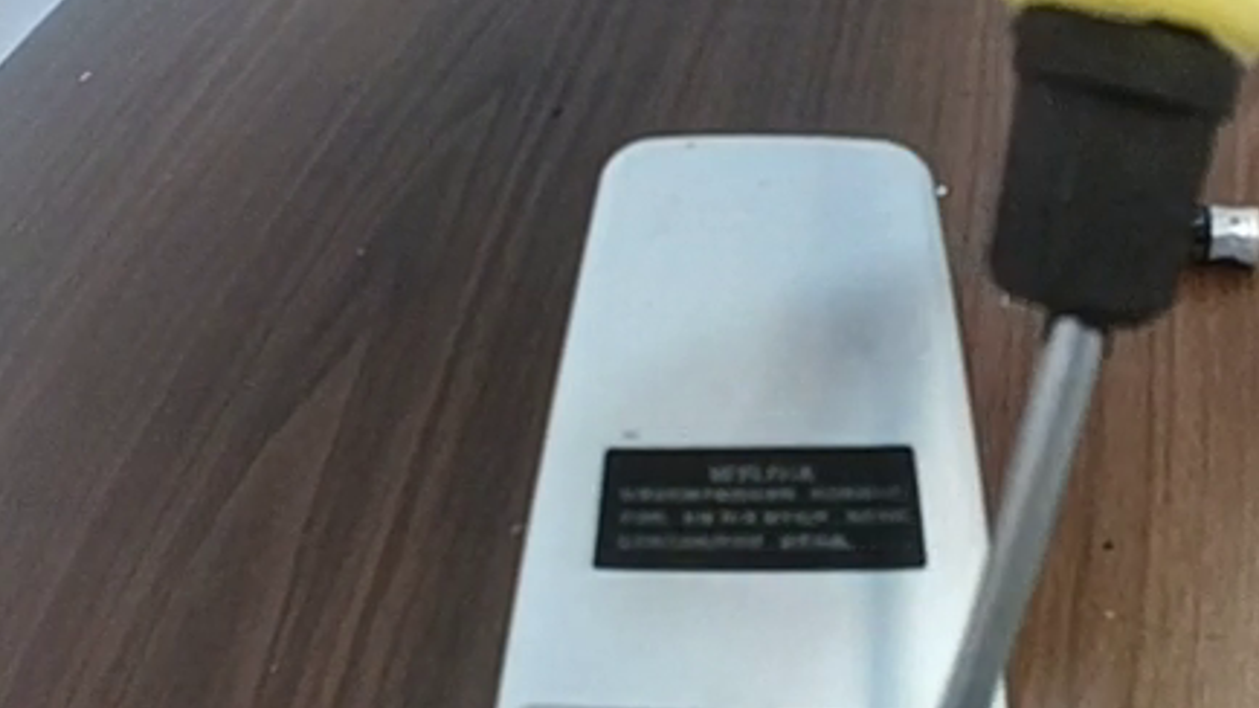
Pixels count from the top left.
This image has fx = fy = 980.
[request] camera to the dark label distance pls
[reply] The depth is 110 millimetres.
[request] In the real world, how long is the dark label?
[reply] I'd put the dark label at 36 millimetres.
